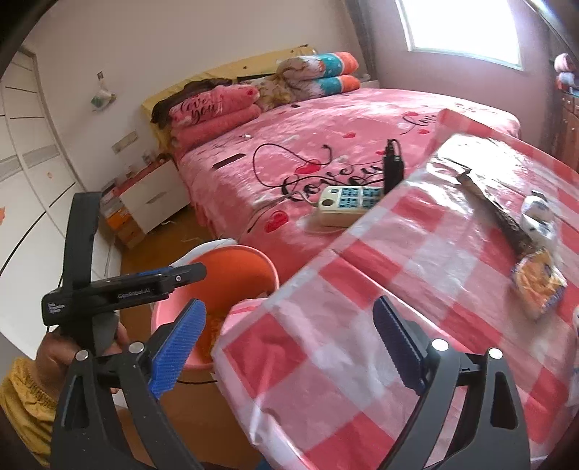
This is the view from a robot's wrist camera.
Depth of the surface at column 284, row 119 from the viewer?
118.2cm

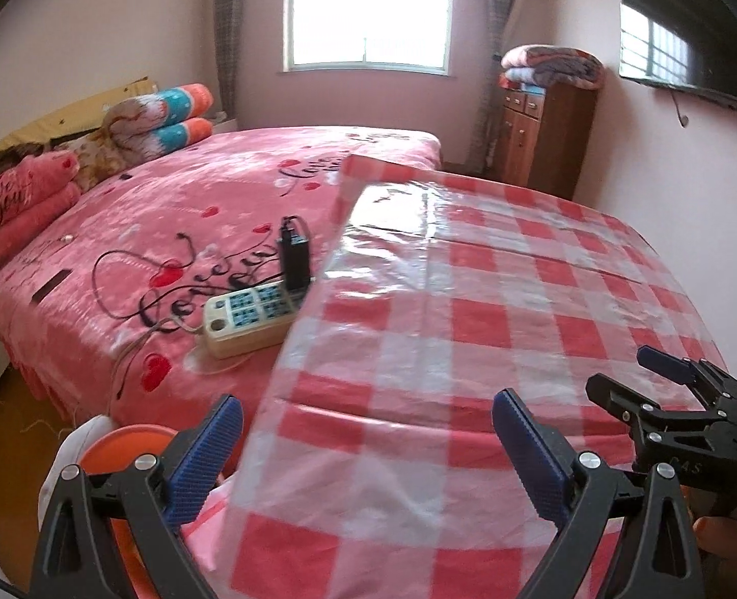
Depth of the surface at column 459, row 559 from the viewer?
12.8cm

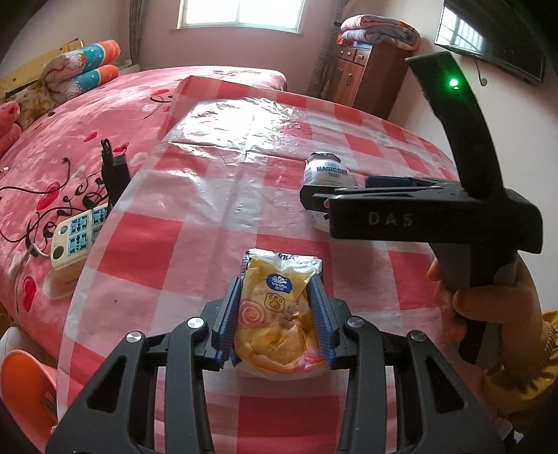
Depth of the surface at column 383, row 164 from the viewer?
26.8cm

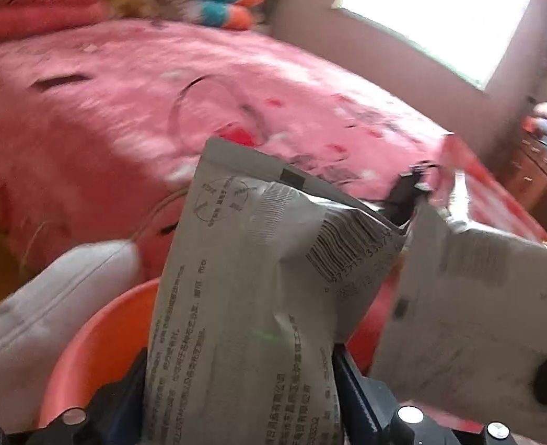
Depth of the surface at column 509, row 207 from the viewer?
52.2cm

